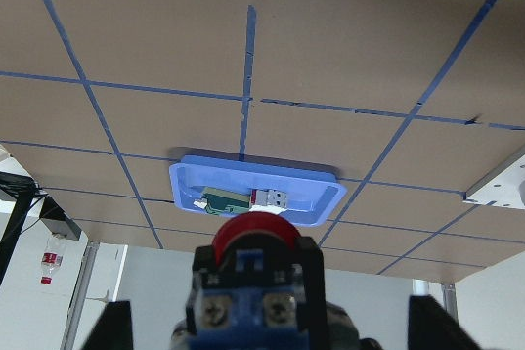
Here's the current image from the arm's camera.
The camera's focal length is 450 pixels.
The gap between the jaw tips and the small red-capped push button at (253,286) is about 18 mm.
